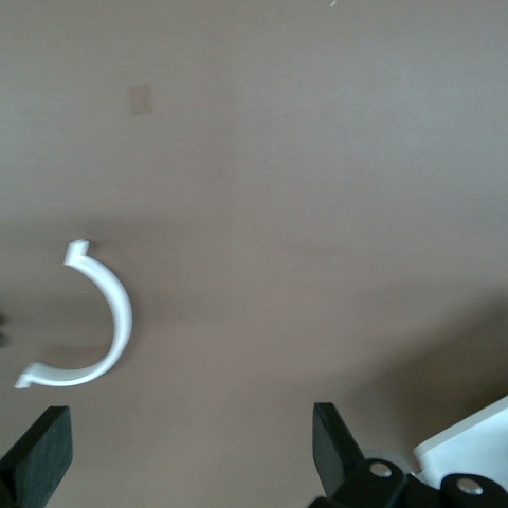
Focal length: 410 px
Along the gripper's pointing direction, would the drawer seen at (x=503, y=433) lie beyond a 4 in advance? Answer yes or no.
Yes.

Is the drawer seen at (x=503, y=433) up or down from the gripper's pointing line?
Shift down.

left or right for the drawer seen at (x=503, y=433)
Easy: right.

